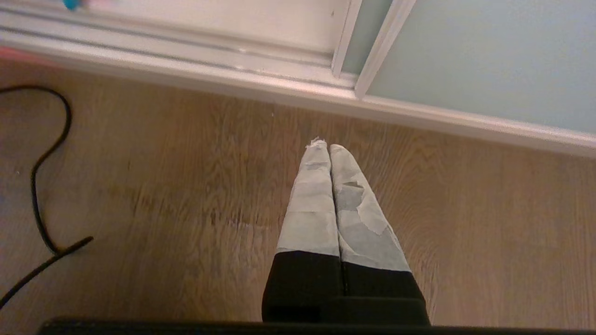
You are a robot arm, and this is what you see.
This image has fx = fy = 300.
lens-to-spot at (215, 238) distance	25.4 in.
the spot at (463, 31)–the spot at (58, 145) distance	32.1 in.
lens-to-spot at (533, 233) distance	26.6 in.
